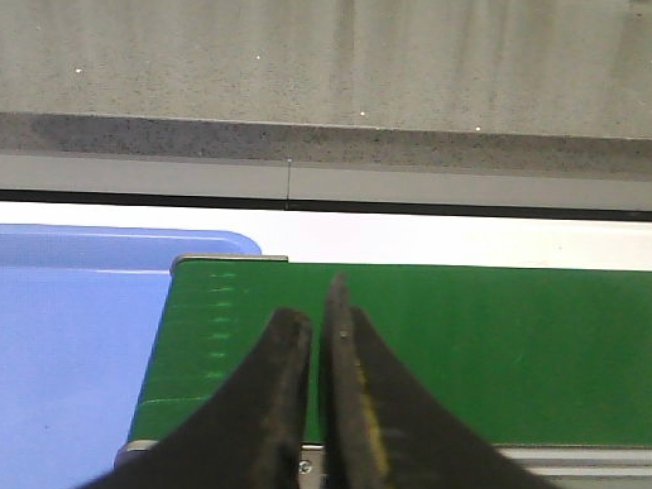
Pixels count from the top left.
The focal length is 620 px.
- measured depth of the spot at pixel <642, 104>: 25.9 inches
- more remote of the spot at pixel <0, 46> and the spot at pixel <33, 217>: the spot at pixel <0, 46>
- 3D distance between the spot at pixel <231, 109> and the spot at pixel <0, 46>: 11.9 inches
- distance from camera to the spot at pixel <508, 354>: 14.6 inches
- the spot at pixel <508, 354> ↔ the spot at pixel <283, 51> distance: 19.6 inches
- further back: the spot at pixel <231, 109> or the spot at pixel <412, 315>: the spot at pixel <231, 109>
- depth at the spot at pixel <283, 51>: 29.1 inches
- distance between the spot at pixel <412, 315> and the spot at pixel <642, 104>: 16.9 inches
